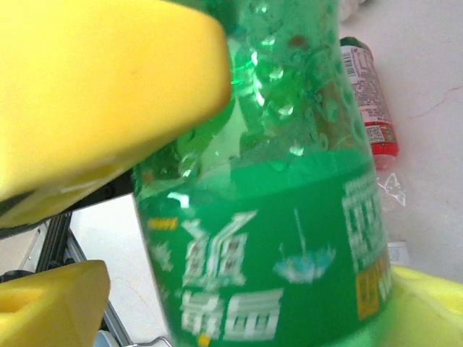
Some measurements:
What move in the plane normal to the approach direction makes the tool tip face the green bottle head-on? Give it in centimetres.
right by 0.5 / up by 4.1
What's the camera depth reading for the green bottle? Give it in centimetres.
5.6
